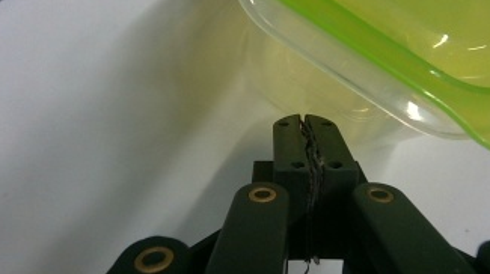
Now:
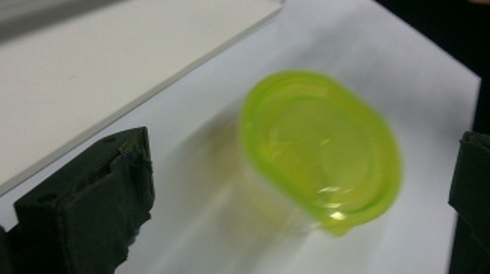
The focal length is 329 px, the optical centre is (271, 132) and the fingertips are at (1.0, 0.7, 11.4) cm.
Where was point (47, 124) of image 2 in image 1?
out of view
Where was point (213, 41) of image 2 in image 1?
out of view
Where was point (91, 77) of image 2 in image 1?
out of view
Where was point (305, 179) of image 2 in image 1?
[402, 19]
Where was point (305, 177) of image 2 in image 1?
[401, 16]
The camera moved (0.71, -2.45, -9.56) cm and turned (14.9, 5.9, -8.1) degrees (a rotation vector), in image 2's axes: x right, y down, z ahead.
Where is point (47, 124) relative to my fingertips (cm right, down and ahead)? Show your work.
Match in image 1: out of view, so can't triangulate
Depth by eye ≈ 18.5 cm
Right of the camera ≈ -12.8 cm
Down from the camera ≈ -0.5 cm
From the fingertips = (right, down, depth) - fingertips = (-12.8, -0.5, 18.5) - (1.0, 0.7, 11.4) = (-13.8, -1.2, 7.1) cm
If I closed now, would that point be between the fingertips? no
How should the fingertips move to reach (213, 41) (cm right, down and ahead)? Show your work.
Match in image 1: out of view, so can't triangulate
Depth by eye ≈ 27.9 cm
Right of the camera = (x - centre x) × depth / focal length = (213 - 271) × 27.9 / 329 = -4.9 cm
Down from the camera = (y - centre y) × depth / focal length = (41 - 132) × 27.9 / 329 = -7.7 cm
From the fingertips = (right, down, depth) - fingertips = (-4.9, -7.7, 27.9) - (1.0, 0.7, 11.4) = (-5.9, -8.4, 16.5) cm
If I closed now, would that point be between the fingertips? no
